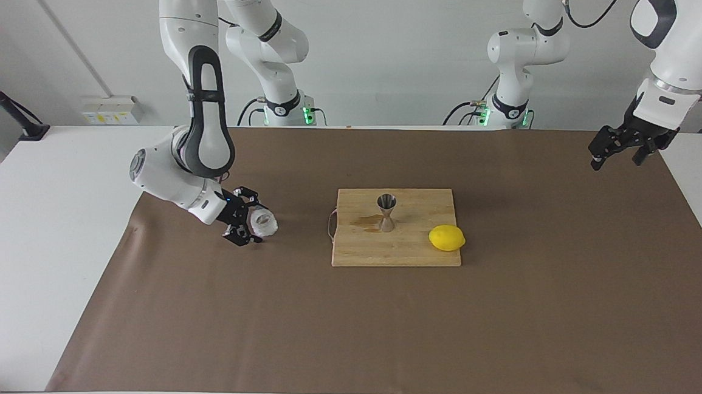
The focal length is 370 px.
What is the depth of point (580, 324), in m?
0.873
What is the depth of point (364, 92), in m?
1.906
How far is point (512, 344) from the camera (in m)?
0.846
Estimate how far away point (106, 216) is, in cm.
103.2
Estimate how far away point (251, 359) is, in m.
0.820
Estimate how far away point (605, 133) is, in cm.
67.1
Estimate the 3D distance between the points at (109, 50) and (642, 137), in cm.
207.2
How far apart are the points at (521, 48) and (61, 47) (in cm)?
194.1
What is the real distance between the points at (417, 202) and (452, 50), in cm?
97.5
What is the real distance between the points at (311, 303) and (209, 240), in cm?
33.8
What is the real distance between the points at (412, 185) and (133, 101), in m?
1.643
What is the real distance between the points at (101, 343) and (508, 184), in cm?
110.4
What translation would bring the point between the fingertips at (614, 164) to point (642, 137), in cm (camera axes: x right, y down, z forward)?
0.6, -4.3, -7.5
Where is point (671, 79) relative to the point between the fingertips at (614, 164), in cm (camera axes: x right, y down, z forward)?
-3.1, -11.2, -19.2
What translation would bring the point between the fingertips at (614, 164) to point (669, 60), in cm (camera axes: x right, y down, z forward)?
-3.8, -13.8, -19.7
